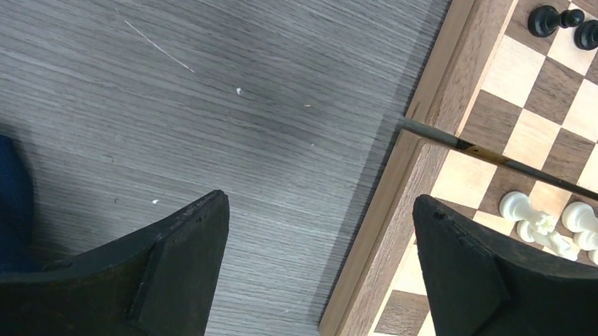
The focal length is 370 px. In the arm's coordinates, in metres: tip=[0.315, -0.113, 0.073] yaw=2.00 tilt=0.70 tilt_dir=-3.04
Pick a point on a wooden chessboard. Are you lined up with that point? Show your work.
Wooden chessboard: at (519, 93)
Where the gripper would land if lowered straight down: (293, 165)
Offset right in the image ≈ 0.118 m
Offset up in the image ≈ 0.041 m
Image right, in the arm's axes = (cos(yaw), sin(yaw)) = (cos(2.00), sin(2.00)) = (-0.416, 0.909)
Image up, in the arm's axes = (-sin(yaw), cos(yaw)) = (-0.909, -0.416)
Move = offset right * image right + offset up * image up = 0.118 * (-0.416, 0.909) + 0.041 * (-0.909, -0.416) = (-0.086, 0.090) m
New position = tip + move = (0.315, -0.113) + (-0.086, 0.090) = (0.229, -0.023) m
Distance to move = sqrt((-0.086)^2 + 0.090^2) = 0.124 m
Lined up (within 0.02 m)? 0.124 >= 0.02, so no
